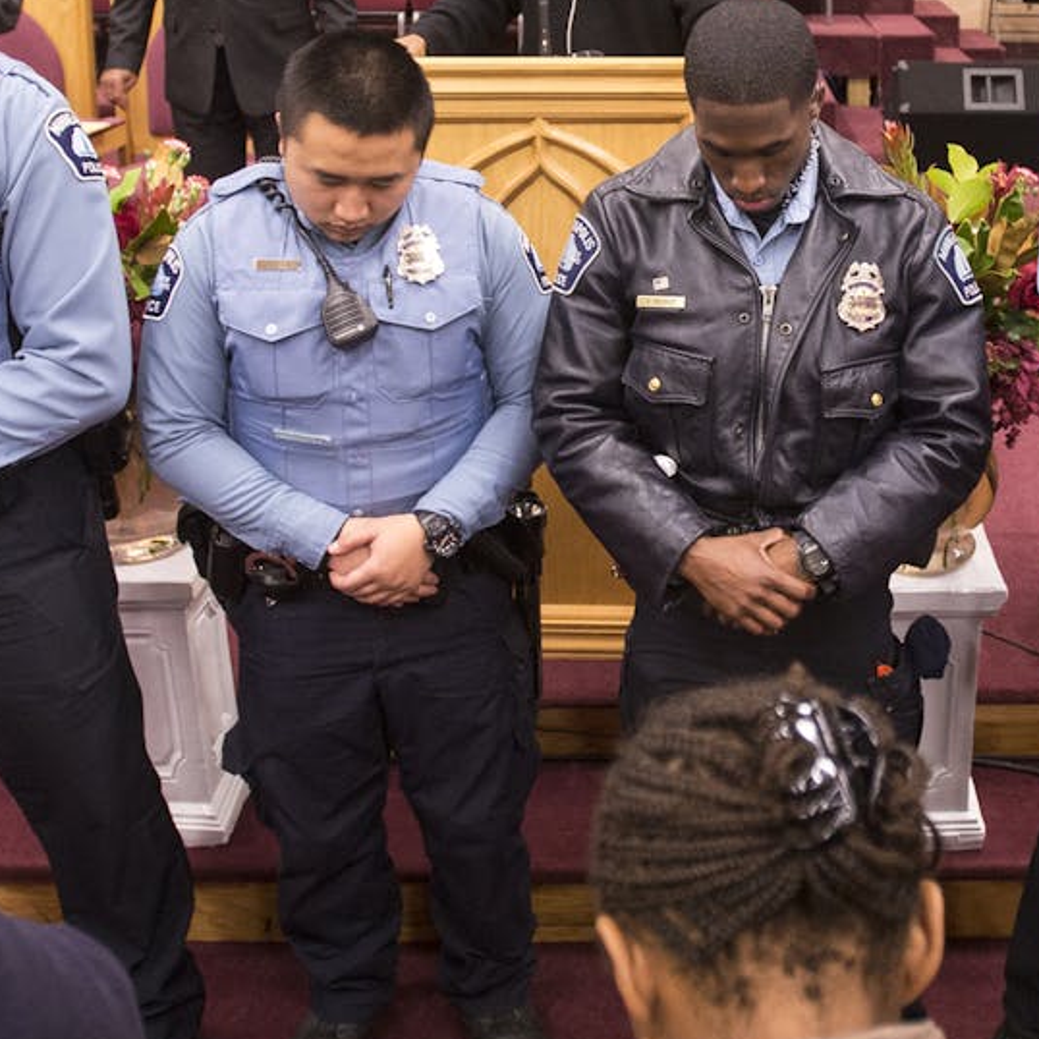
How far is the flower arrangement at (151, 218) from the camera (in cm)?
302.9
